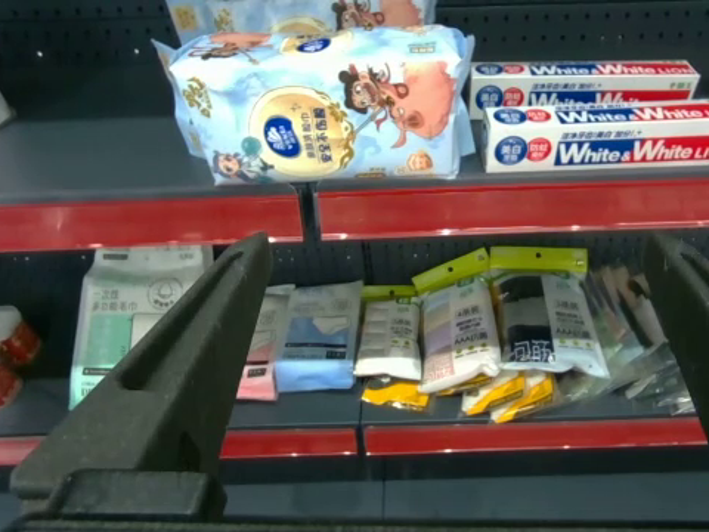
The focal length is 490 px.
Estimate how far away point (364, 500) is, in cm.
100.2
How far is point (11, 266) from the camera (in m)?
0.857
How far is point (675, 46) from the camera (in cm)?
61.5
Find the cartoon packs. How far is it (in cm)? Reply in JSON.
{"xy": [315, 96], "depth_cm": 35.3}
